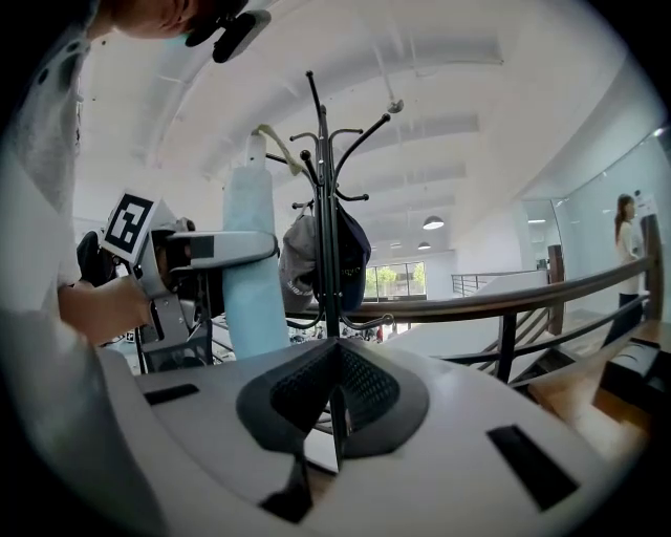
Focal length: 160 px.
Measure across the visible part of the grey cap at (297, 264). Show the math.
Actual size ~ 25.8 cm
Endpoints: (297, 218), (297, 312)
Size in pixels = 312 - 218 = 94 px
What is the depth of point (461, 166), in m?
2.716
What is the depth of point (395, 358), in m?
0.076
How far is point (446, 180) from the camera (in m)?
3.208
